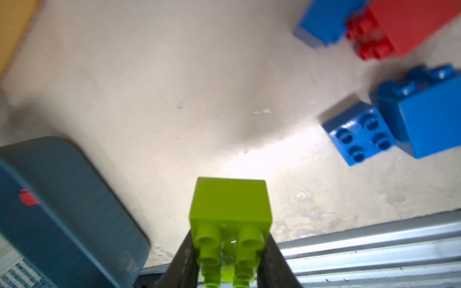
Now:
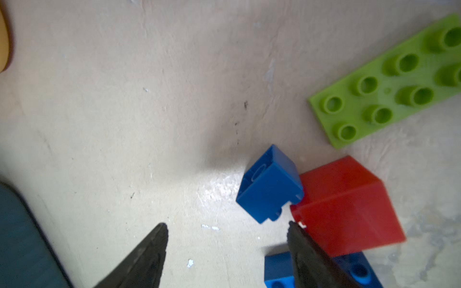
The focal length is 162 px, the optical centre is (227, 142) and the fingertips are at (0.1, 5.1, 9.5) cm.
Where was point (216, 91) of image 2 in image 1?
out of view
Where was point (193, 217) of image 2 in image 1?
[243, 108]
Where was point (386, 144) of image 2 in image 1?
out of view
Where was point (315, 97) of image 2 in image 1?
out of view
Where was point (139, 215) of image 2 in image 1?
[190, 125]
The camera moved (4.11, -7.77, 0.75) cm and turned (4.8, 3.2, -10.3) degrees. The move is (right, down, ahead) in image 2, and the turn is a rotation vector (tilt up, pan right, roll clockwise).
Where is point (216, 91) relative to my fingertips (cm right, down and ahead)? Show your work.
Same point in image 1: out of view, so can't triangulate
Depth ~ 11.1 cm
Right of the camera ~ -0.7 cm
Down from the camera ~ -3.3 cm
Offset = (right, down, depth) - fingertips = (-0.7, -3.3, 11.1) - (0.1, 5.1, 9.5) = (-0.8, -8.4, 1.6) cm
Between the fingers? no
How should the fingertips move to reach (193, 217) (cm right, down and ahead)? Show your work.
Same point in image 1: (243, 108)
Lens distortion: small
Corrected for the turn = (243, 108) rotated by (-4.8, -3.2, 10.3) degrees = (238, 125)
Parallax in y = 125 - 217 = -92 px
Pixels from centre = 125 - 142 = -17 px
Depth = (focal length * move down - pixels from centre * move ahead) / parallax = (162 * (-7.77) - (-17) * 0.75) / (-92) = (-1258.74 - (-12.75)) / (-92) = -1245.99 / (-92) = 13.5 cm
Right of the camera ~ -2.8 cm
Down from the camera ~ 5.9 cm
Offset = (right, down, depth) - fingertips = (-2.8, 5.9, 13.5) - (0.1, 5.1, 9.5) = (-2.9, 0.8, 4.0) cm
Between the fingers? no
